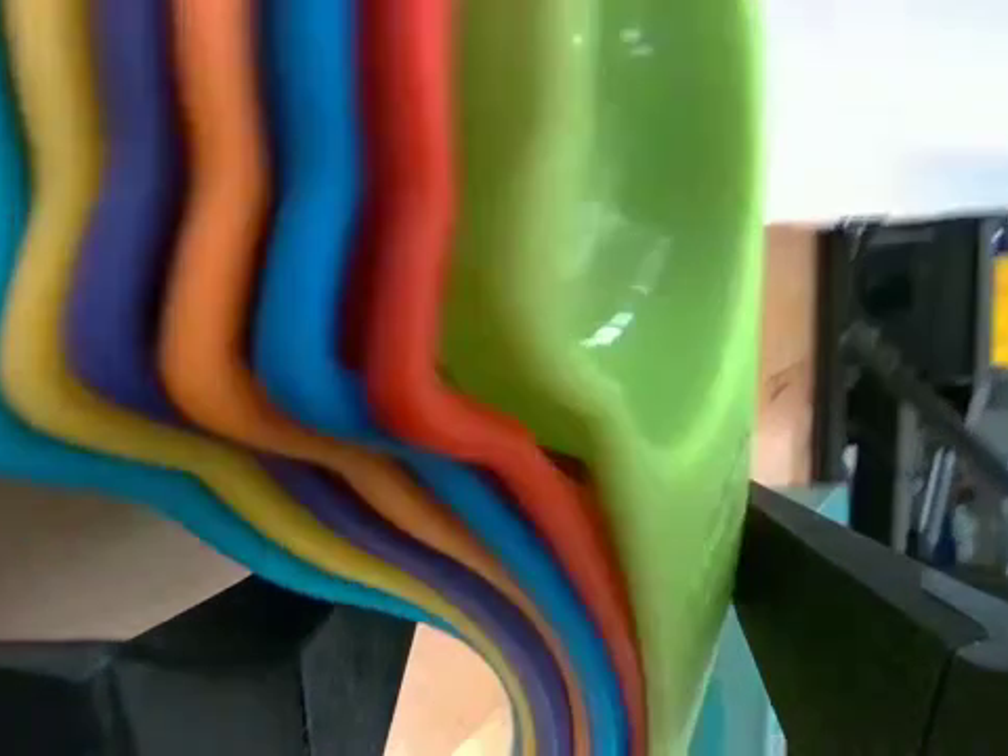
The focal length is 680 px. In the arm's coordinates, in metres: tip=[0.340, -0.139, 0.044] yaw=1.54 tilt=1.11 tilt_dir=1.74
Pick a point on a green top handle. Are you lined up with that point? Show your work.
Green top handle: pixel (702, 473)
Where the gripper would land if lowered straight down: (351, 468)
Error right in the picture ≈ -0.024 m, after correcting for the viewing angle (in raw pixels, the point is right of the landing spot)
Error up in the picture ≈ 0.015 m
Picture right, in the arm's axes = (cos(yaw), sin(yaw)) = (cos(1.54), sin(1.54)) = (0.031, 1.000)
Picture up, in the arm's axes = (-sin(yaw), cos(yaw)) = (-1.000, 0.031)
Move = error right · picture right + error up · picture up = -0.024 · (0.031, 1.000) + 0.015 · (-1.000, 0.031) = (-0.016, -0.024) m
Target = tip + move = (0.340, -0.139) + (-0.016, -0.024) = (0.324, -0.163) m
Length of the move = √((-0.016)² + (-0.024)²) = 0.029 m
Lined up (within 0.02 m)? 0.029 ≥ 0.02, so no
